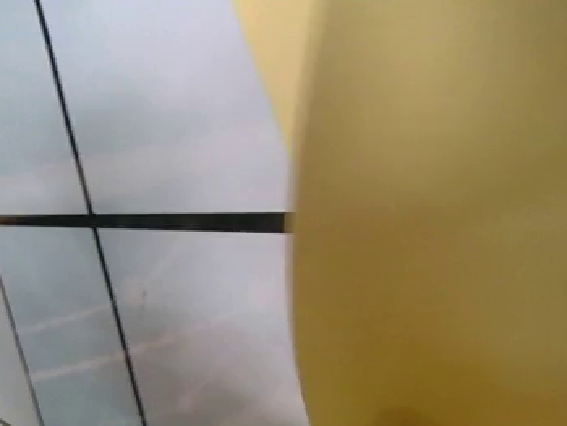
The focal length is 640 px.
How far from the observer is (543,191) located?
7.2 centimetres

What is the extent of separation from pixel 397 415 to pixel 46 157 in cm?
14.6

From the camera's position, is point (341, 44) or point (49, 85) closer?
point (341, 44)

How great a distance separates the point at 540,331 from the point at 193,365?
0.332 feet

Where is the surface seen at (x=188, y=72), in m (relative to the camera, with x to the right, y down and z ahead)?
(-0.018, -0.027, 0.130)

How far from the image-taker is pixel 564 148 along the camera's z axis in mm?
69

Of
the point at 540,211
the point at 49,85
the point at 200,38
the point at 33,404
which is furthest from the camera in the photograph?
the point at 33,404

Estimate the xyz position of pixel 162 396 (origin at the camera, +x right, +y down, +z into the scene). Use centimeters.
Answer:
(-3.2, 5.0, 17.6)

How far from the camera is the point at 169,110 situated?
0.139 metres

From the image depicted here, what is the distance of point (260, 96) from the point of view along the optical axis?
11.5 centimetres

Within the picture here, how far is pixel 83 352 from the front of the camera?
214mm

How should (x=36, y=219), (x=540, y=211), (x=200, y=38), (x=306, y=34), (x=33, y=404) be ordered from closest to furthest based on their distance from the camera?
(x=540, y=211) < (x=306, y=34) < (x=200, y=38) < (x=36, y=219) < (x=33, y=404)

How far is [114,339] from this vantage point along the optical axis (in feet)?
0.628

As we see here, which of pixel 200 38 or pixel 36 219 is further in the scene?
pixel 36 219

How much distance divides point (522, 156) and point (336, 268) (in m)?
0.030

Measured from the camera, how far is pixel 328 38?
88 mm

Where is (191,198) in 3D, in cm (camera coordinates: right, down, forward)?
(-1.9, -0.3, 14.0)

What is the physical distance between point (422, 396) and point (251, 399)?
0.066 m

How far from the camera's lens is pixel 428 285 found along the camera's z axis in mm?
82

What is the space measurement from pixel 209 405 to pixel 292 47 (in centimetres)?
9.4

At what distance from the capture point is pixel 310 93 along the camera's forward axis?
0.298ft

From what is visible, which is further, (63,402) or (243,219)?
(63,402)

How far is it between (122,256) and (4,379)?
16.2 centimetres
